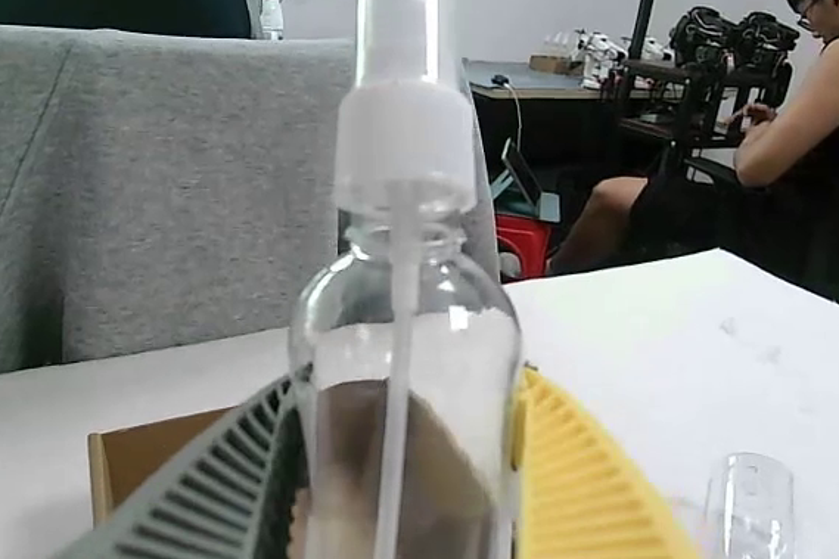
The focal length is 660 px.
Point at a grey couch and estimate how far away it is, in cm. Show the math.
Position in the image: (96, 188)
Opposite edges: (135, 34), (135, 351)
Size in pixels = 351 - 34 = 317 px
True size ≈ 21.8 cm
Distance from the camera = focal length * true size / size in pixels = 660 * 21.8 / 317 = 45.4 cm
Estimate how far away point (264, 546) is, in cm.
8.9
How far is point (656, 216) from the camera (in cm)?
155.9
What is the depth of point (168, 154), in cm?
44.2
